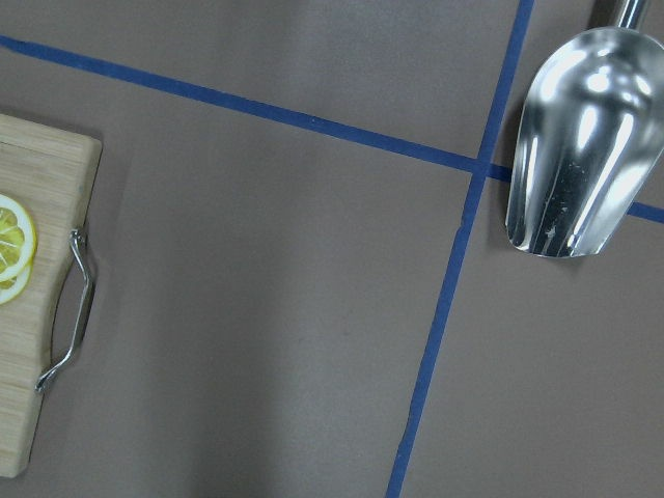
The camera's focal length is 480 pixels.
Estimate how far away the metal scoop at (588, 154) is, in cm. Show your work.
Real size ≈ 15.5 cm
Endpoints: (573, 256), (608, 26)
Apparent size = √((608 − 573)² + (256 − 26)²) = 233 px
Distance from the camera = focal length × real size / apparent size = 480 × 15.5 / 233 = 31.9 cm
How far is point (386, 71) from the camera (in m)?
0.340
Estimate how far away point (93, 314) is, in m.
0.342
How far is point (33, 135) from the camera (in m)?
0.320
